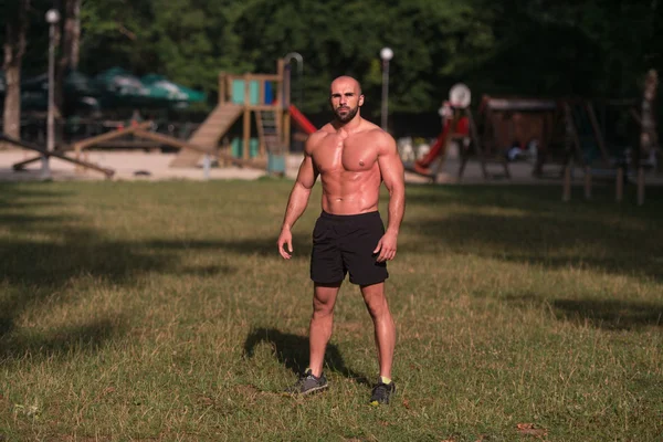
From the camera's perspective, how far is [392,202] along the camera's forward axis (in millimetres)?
7477

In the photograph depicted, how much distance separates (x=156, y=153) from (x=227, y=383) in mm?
49465

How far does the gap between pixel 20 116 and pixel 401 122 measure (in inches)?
869

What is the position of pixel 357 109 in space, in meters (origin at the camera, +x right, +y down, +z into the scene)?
(0.16, -0.70, 7.48)

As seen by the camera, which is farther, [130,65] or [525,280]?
[130,65]

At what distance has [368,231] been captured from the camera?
7.41 meters

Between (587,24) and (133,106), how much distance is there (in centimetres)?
2530

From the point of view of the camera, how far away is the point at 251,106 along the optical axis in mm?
40875

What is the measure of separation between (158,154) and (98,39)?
21.4 meters

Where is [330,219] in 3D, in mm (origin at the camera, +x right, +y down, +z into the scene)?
(-3, -10, 7488)

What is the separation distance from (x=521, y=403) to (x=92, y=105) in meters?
58.0

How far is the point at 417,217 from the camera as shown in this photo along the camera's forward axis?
21516mm

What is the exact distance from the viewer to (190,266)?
13977mm

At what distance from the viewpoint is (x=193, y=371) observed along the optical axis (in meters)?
8.34

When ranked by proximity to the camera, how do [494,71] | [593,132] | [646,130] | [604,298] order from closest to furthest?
1. [604,298]
2. [593,132]
3. [646,130]
4. [494,71]

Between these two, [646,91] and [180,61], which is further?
[180,61]

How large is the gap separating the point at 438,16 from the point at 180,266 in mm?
50882

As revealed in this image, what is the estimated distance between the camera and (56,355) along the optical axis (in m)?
8.70

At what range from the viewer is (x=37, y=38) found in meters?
60.5

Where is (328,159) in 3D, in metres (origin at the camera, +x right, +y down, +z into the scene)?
(-0.02, -0.39, 7.50)

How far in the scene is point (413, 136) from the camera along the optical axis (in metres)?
65.5

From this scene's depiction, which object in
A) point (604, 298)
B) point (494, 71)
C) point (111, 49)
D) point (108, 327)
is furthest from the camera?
point (111, 49)
